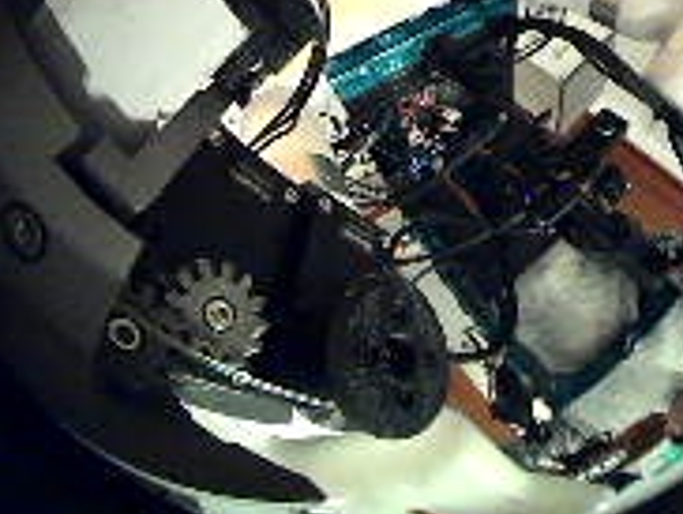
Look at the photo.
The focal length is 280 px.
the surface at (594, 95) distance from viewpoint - 98.0 centimetres.
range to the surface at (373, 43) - 26.7 centimetres.
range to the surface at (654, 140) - 88.9 centimetres.
